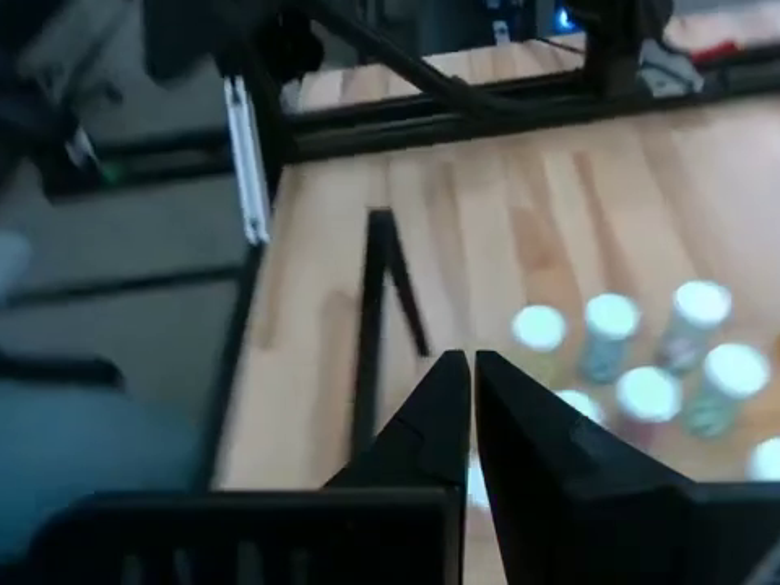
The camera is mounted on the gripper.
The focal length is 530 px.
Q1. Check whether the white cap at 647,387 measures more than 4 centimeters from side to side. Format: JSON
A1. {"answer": false}

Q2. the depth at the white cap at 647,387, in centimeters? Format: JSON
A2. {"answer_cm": 25.3}

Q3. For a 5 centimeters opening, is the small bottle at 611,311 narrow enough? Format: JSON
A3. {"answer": true}

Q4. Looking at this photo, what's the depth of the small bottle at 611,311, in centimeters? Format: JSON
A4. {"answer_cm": 28.2}

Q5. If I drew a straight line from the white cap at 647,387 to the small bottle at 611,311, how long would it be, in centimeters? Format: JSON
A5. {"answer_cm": 4.7}

